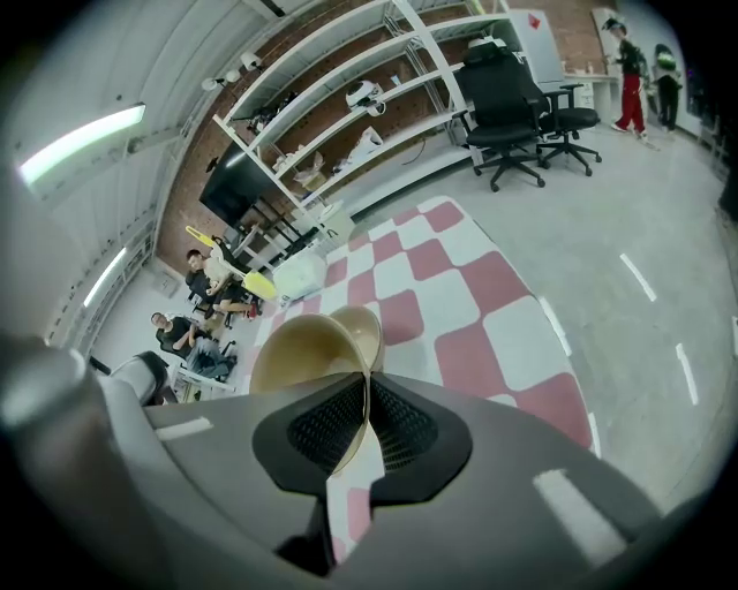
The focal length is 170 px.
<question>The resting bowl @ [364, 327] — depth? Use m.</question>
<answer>About 0.246 meters.</answer>
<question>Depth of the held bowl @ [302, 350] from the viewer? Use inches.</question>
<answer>Roughly 5.9 inches from the viewpoint.</answer>
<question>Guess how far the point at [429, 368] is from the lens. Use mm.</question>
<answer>Approximately 190 millimeters.</answer>
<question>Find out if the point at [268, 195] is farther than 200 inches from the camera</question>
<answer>no</answer>
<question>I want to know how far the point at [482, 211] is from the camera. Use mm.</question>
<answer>Maybe 1102 millimeters.</answer>
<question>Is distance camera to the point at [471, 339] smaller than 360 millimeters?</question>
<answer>yes</answer>
